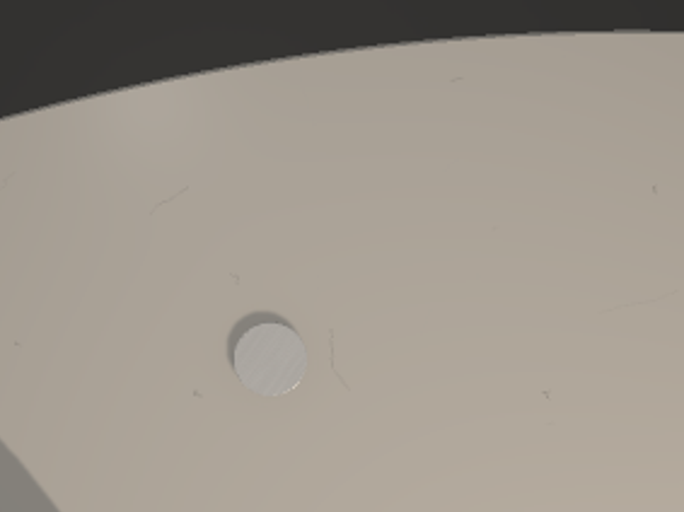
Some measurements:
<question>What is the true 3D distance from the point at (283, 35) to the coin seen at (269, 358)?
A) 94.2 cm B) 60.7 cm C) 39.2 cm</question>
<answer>A</answer>
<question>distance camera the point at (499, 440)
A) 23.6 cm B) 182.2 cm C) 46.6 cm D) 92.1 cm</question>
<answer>A</answer>
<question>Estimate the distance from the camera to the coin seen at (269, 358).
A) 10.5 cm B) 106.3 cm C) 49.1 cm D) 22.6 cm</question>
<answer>D</answer>
